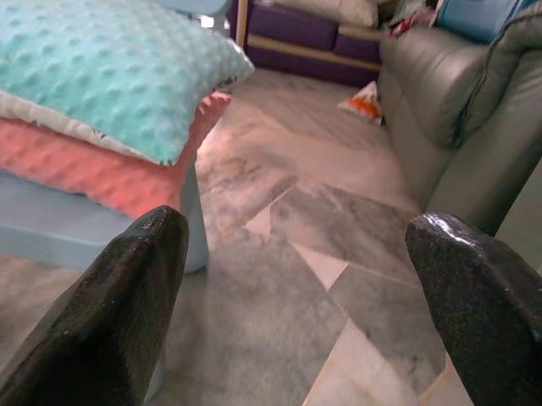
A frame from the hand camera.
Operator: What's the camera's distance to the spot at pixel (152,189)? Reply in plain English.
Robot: Estimated at 34.3 cm.
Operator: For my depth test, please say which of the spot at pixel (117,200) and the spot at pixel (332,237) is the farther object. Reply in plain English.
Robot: The spot at pixel (332,237) is deeper.
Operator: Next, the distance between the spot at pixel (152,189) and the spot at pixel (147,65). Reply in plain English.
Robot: Looks like 11.5 cm.
